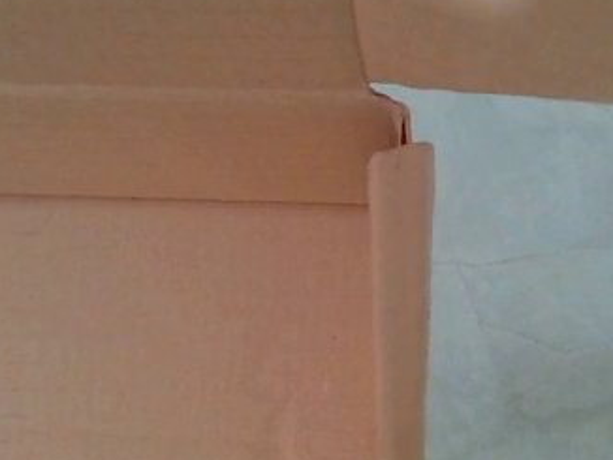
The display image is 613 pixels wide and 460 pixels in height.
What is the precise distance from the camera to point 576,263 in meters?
0.176

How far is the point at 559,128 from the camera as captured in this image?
0.617ft

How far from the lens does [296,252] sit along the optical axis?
0.127 meters

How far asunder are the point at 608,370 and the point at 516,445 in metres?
0.030

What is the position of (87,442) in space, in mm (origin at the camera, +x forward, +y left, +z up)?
(128, 36, -36)

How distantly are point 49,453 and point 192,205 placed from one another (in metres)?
0.048

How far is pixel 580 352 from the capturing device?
0.558 ft

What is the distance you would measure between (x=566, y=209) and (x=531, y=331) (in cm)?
3.2

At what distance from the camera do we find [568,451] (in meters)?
0.167

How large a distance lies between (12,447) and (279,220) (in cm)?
5.9

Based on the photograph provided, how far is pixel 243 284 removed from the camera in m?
0.127

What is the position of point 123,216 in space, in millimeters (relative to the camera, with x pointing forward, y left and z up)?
(132, 31, 2)

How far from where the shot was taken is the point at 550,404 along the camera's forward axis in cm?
17.2

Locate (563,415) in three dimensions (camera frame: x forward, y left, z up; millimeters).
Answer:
(169, -61, -44)

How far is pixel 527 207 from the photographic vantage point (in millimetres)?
190

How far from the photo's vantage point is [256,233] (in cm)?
12.8

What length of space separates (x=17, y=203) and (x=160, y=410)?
4.5cm

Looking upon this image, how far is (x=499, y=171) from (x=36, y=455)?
0.132 m

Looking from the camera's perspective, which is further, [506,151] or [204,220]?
[506,151]
